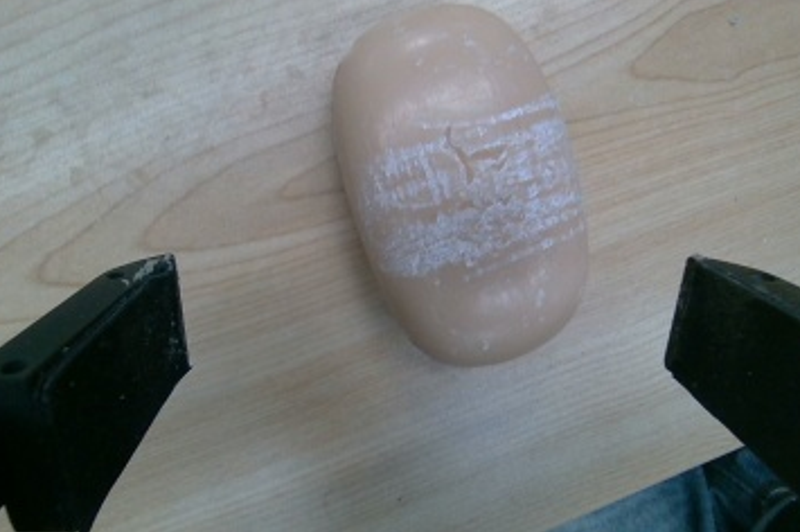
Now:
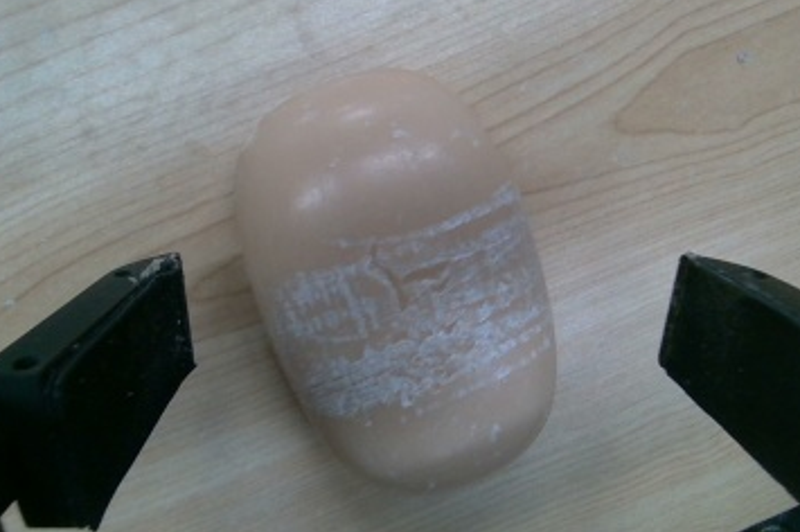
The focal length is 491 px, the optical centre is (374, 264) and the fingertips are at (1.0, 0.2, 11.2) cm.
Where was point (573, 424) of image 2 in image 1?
[598, 331]
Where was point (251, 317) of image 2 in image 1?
[332, 213]
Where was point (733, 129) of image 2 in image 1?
[728, 79]
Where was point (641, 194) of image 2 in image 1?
[653, 130]
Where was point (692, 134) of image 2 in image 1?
[695, 81]
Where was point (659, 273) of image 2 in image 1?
[669, 199]
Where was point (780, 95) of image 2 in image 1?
[766, 53]
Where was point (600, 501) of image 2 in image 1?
[622, 406]
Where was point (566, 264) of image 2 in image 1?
[592, 186]
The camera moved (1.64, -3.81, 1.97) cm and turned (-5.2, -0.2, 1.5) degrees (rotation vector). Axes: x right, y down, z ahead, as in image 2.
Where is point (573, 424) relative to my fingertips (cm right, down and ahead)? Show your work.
In image 1: (598, 331)
Lens distortion: small
Corrected for the turn = (598, 331) rotated by (5.2, 0.2, -1.5) degrees = (599, 280)
Shift in y = 280 - 424 = -144 px
Pixels from centre = 280 - 264 = 16 px
Depth = (focal length * move down - pixels from centre * move ahead) / shift = (491 * (-3.81) - 16 * 1.97) / (-144) = (-1870.71 - 31.52) / (-144) = -1902.23 / (-144) = 13.2 cm
Right of the camera = (x - centre x) * depth / focal length = (573 - 374) * 13.2 / 491 = 5.3 cm
Down from the camera = (y - centre y) * depth / focal length = (424 - 264) * 13.2 / 491 = 4.3 cm
Offset = (right, down, depth) - fingertips = (5.3, 4.3, 13.2) - (1.0, 0.2, 11.2) = (4.3, 4.1, 2.0) cm
Between the fingers? no
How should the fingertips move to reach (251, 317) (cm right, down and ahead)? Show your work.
In image 1: (332, 213)
Lens distortion: small
Corrected for the turn = (332, 213) rotated by (5.2, 0.2, -1.5) degrees = (331, 169)
Shift in y = 169 - 317 = -148 px
Pixels from centre = 169 - 264 = -95 px
Depth = (focal length * move down - pixels from centre * move ahead) / shift = (491 * (-3.81) - (-95) * 1.97) / (-148) = (-1870.71 - (-187.15)) / (-148) = -1683.56 / (-148) = 11.4 cm
Right of the camera = (x - centre x) * depth / focal length = (251 - 374) * 11.4 / 491 = -2.9 cm
Down from the camera = (y - centre y) * depth / focal length = (317 - 264) * 11.4 / 491 = 1.2 cm
Offset = (right, down, depth) - fingertips = (-2.9, 1.2, 11.4) - (1.0, 0.2, 11.2) = (-3.9, 1.0, 0.2) cm
Between the fingers? maybe
